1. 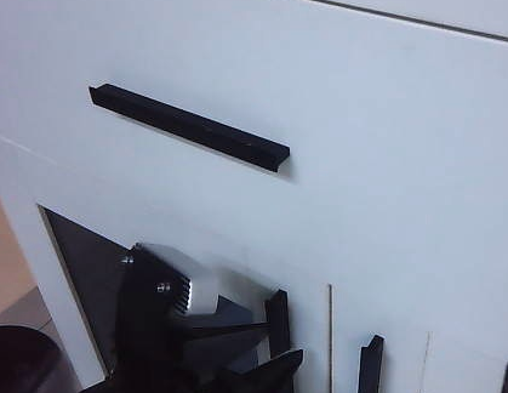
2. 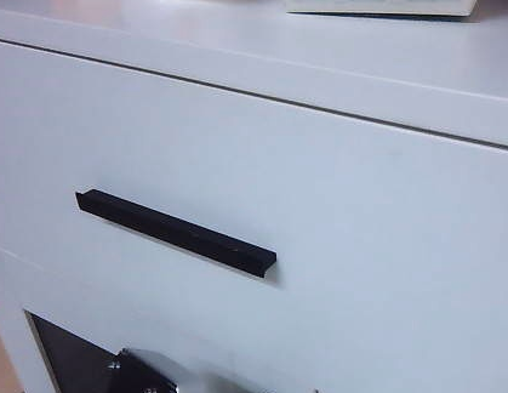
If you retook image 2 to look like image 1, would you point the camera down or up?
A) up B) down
B
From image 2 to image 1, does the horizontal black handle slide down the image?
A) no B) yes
A
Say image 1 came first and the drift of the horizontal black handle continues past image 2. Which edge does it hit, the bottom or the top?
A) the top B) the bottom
B
